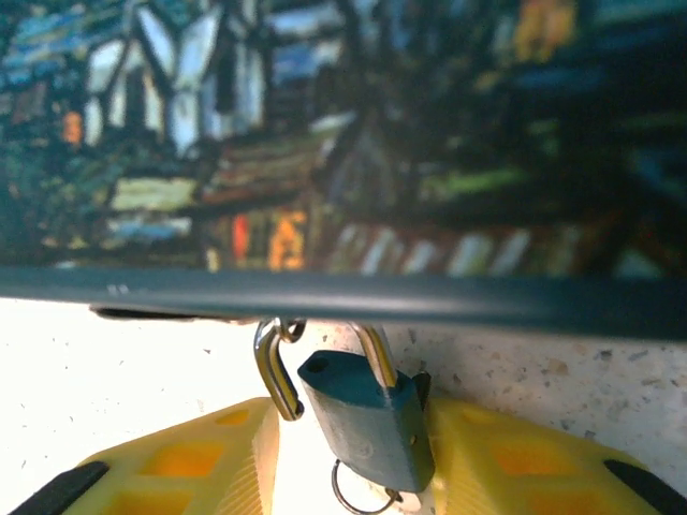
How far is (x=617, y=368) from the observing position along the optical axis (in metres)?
0.08

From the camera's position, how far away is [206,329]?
12.5cm

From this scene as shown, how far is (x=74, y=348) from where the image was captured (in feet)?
0.50

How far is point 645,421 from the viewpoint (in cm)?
7.8

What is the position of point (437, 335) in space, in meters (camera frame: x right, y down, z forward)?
(0.021, 0.017, 0.096)

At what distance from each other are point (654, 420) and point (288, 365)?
3.17 inches

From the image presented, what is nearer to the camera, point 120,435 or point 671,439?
point 671,439

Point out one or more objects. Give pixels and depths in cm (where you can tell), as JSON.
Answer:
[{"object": "thin wire ring", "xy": [360, 499]}, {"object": "small teal padlock", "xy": [366, 413], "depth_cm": 7.5}]

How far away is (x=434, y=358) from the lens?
96 mm

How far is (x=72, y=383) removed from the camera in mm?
152

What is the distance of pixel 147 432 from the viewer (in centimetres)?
13.4

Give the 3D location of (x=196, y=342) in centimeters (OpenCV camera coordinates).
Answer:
(-4.5, 2.4, 12.7)

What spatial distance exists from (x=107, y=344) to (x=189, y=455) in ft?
0.30

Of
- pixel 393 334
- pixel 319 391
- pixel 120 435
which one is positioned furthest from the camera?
pixel 120 435

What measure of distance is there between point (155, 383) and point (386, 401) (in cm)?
9.1

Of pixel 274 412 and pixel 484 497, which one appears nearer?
pixel 484 497

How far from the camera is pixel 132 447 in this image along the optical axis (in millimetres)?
69

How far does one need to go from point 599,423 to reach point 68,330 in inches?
6.65
